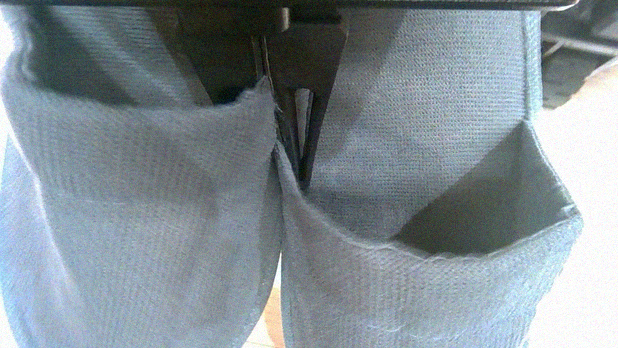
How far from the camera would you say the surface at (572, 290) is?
42.6 centimeters.
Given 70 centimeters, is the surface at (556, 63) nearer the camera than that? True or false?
True.
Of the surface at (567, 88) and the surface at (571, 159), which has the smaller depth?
The surface at (567, 88).
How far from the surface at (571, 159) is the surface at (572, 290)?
19.7 centimeters.
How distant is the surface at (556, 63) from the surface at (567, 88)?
4.4 centimeters.
